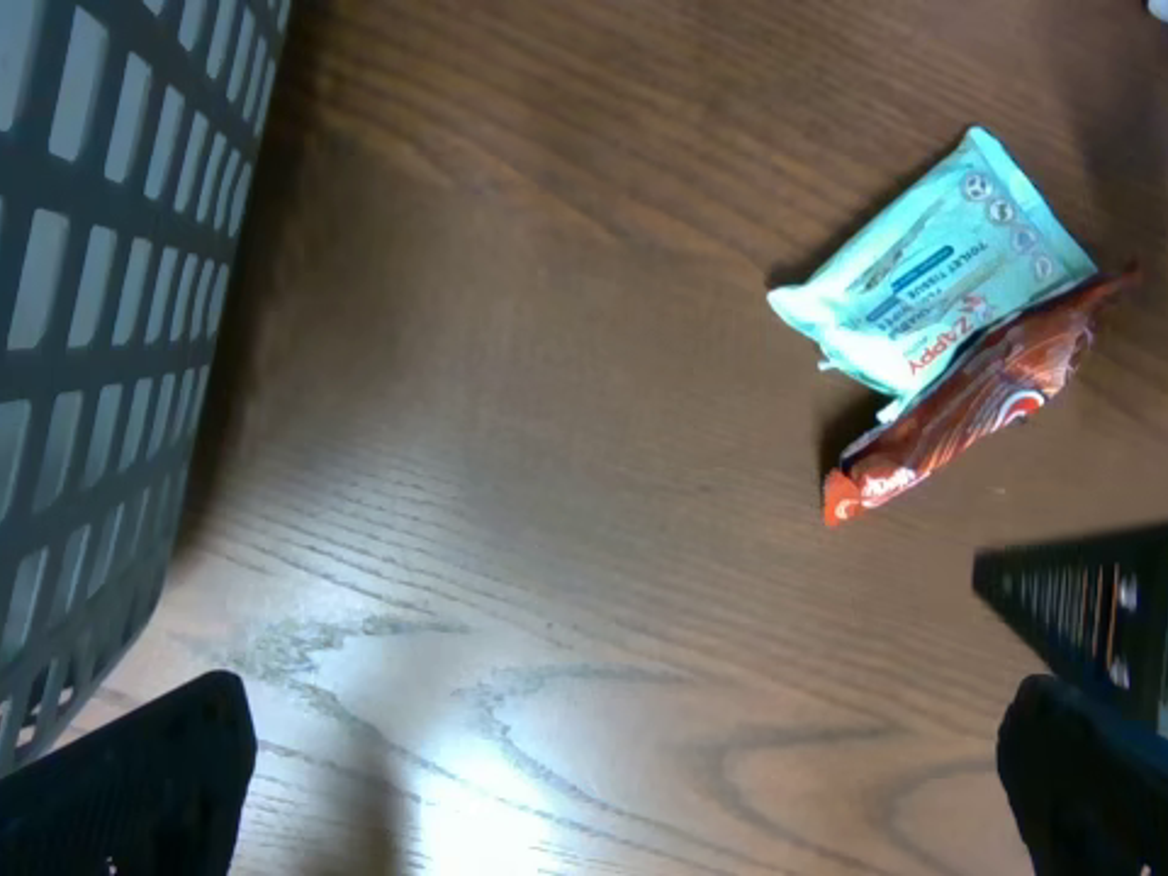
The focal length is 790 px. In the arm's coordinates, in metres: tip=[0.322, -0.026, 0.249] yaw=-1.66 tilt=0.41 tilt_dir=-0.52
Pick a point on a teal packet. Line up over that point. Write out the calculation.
Teal packet: pixel (964, 254)
Spot straight below the gripper: (515, 465)
Error right in the image ≈ 0.191 m
Error up in the image ≈ 0.092 m
Image right, in the arm's axes = (cos(yaw), sin(yaw)) = (cos(-1.66), sin(-1.66)) = (-0.089, -0.996)
Image up, in the arm's axes = (-sin(yaw), cos(yaw)) = (0.996, -0.089)
Move = error right × image right + error up × image up = 0.191 × (-0.089, -0.996) + 0.092 × (0.996, -0.089) = (0.075, -0.198) m
Target = tip + move = (0.322, -0.026) + (0.075, -0.198) = (0.397, -0.224) m
Distance to move = √(0.075² + (-0.198)²) = 0.212 m
Lined up before moving (within 0.02 m)? 0.212 ≥ 0.02, so no
